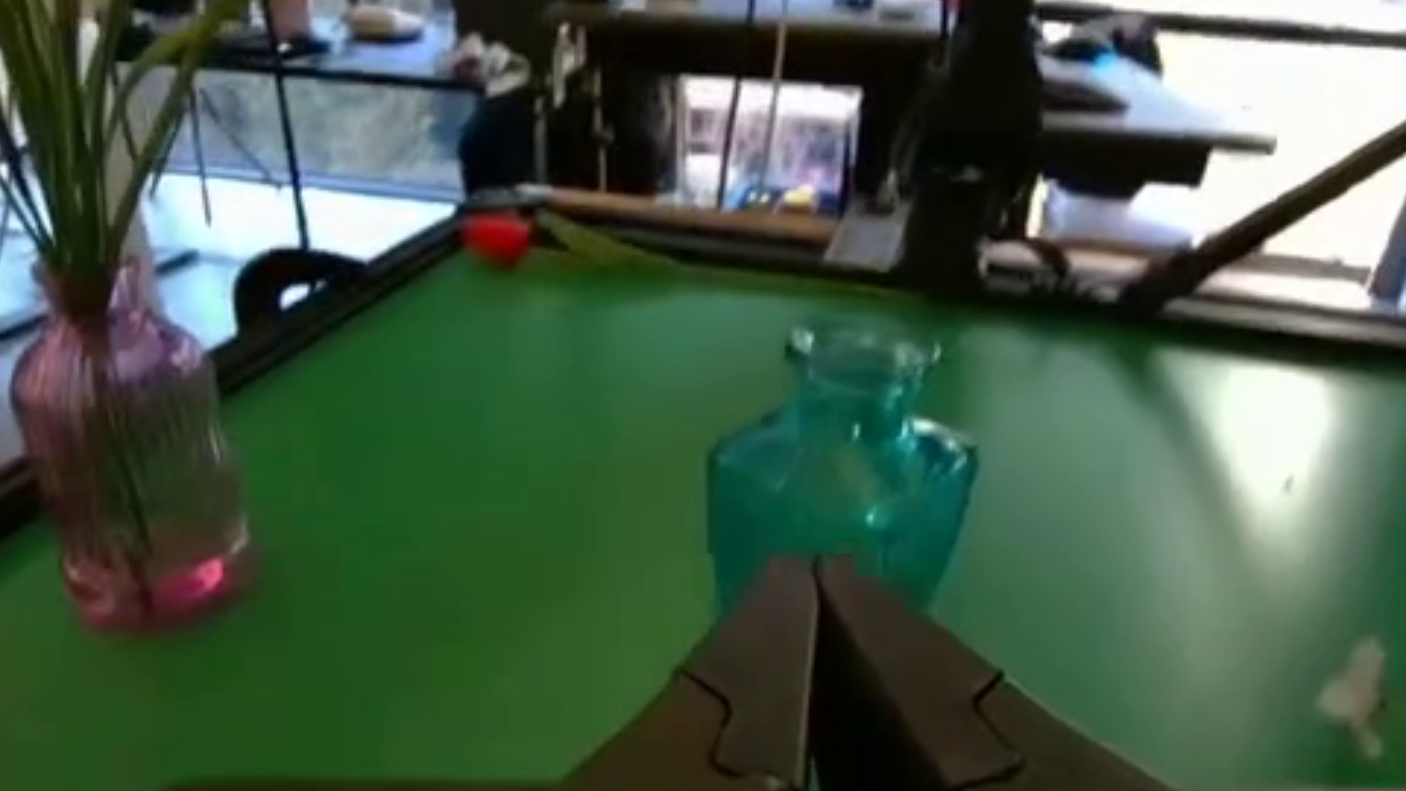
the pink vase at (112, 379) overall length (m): 0.111
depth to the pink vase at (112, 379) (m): 0.307
